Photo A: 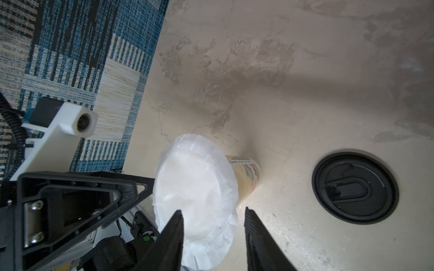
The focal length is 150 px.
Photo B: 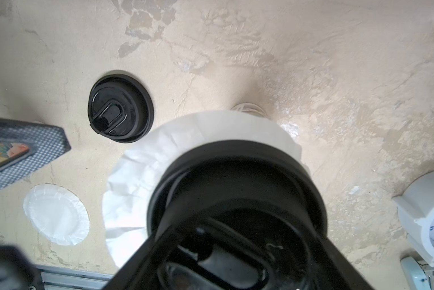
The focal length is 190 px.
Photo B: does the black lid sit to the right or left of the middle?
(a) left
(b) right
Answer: a
